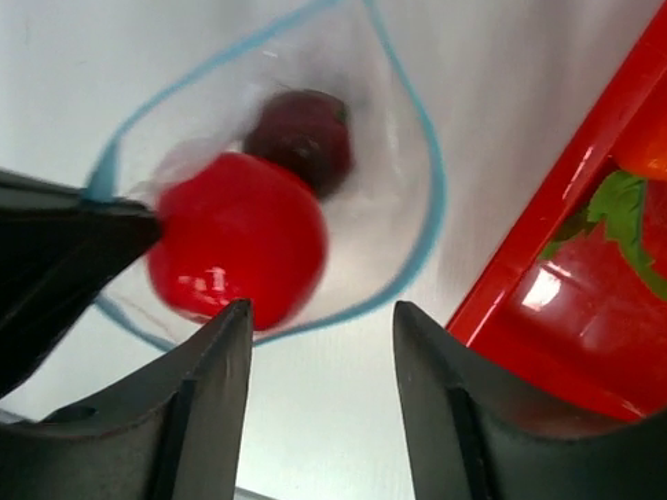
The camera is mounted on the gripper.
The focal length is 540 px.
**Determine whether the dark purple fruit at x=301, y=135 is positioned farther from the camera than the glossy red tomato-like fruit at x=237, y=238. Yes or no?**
yes

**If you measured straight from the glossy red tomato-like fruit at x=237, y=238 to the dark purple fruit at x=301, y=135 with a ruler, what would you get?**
The straight-line distance between the glossy red tomato-like fruit at x=237, y=238 and the dark purple fruit at x=301, y=135 is 68 millimetres.

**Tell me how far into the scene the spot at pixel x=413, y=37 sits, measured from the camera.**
The distance from the camera to the spot at pixel x=413, y=37 is 269 millimetres.

